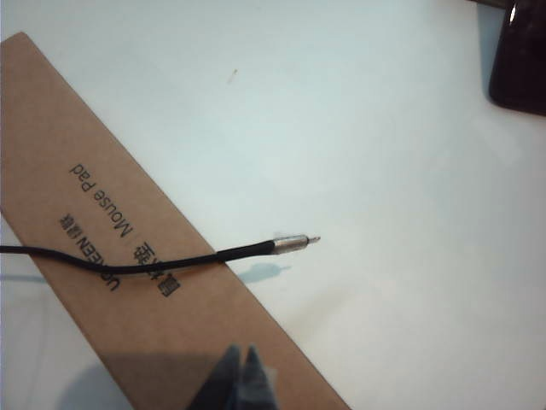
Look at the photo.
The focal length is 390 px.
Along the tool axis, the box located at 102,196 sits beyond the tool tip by 4 inches.
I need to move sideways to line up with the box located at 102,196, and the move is 3 inches to the left.
